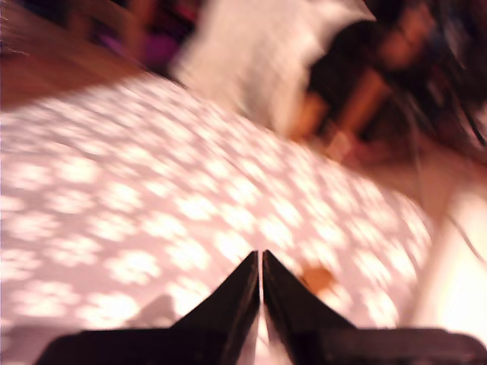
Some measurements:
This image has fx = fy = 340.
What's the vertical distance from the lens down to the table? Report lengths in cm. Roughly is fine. 22 cm
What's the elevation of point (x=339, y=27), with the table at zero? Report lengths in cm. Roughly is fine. 12 cm
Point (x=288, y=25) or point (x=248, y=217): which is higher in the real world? point (x=288, y=25)
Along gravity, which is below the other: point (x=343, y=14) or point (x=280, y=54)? point (x=280, y=54)
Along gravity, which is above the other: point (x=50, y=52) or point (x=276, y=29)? point (x=276, y=29)
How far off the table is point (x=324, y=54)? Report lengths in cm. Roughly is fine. 8 cm
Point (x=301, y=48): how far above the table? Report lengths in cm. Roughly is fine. 8 cm
